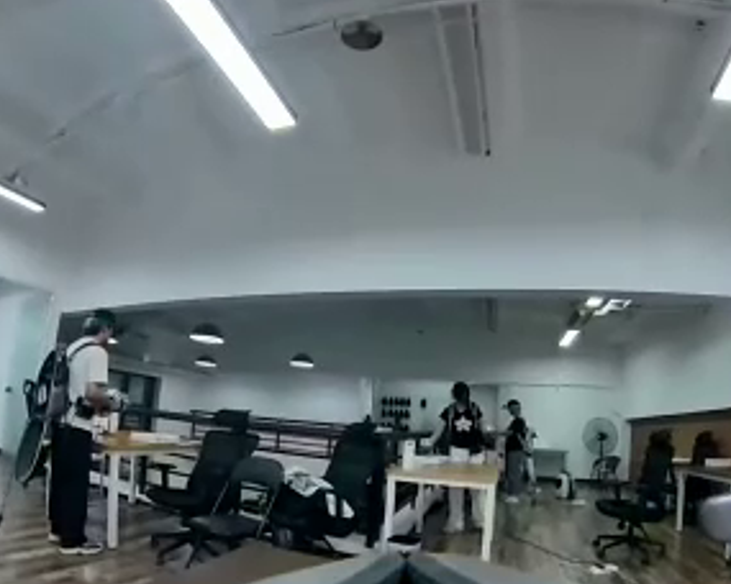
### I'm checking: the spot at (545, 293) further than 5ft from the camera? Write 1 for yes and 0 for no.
1

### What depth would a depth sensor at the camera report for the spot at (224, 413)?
9.5ft

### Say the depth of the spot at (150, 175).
12.6ft

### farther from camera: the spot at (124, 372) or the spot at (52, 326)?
the spot at (124, 372)

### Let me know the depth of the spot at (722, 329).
10.2ft

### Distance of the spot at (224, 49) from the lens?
5.8ft

